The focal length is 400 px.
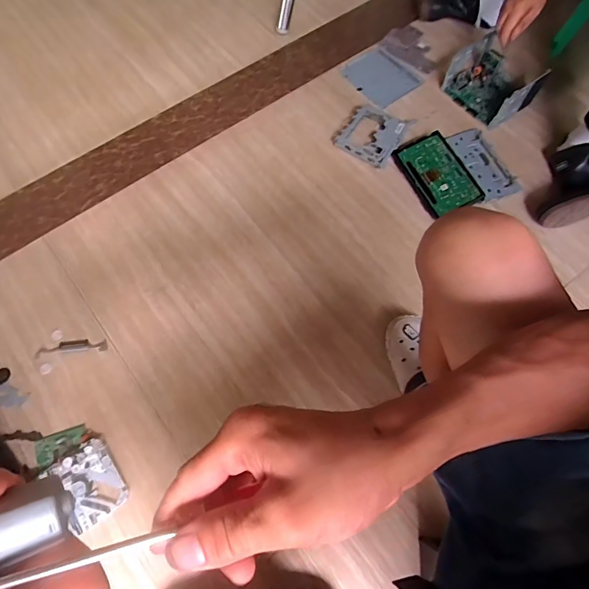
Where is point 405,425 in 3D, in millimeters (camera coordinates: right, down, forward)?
(59, 70, 212)

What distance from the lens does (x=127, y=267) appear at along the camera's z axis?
861mm

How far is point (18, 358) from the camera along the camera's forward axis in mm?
773

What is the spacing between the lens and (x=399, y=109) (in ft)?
3.288

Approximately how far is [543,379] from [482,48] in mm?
1018

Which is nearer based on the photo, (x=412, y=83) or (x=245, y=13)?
(x=412, y=83)

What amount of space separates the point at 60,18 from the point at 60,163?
480 mm

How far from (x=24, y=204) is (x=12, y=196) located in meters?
0.046

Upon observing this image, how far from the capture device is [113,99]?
3.331ft

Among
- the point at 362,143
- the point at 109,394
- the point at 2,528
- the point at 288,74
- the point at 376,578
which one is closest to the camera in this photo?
the point at 2,528

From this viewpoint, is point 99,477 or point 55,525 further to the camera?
point 99,477

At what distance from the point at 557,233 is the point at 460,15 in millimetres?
647

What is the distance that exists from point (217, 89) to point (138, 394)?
77.7cm

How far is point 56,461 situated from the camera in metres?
0.686

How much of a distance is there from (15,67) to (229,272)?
2.603 ft

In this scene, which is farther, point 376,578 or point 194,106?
point 194,106

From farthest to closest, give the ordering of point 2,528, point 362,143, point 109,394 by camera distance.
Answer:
point 362,143
point 109,394
point 2,528

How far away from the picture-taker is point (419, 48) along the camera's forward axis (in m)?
1.065

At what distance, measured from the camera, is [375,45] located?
1.046 m

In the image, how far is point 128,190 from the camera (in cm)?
92.4

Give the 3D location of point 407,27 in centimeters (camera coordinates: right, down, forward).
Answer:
(30.3, -71.4, 106.0)

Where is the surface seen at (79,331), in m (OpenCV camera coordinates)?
(-0.433, 0.075, 0.798)

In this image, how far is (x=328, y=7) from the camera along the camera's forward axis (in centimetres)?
108.1
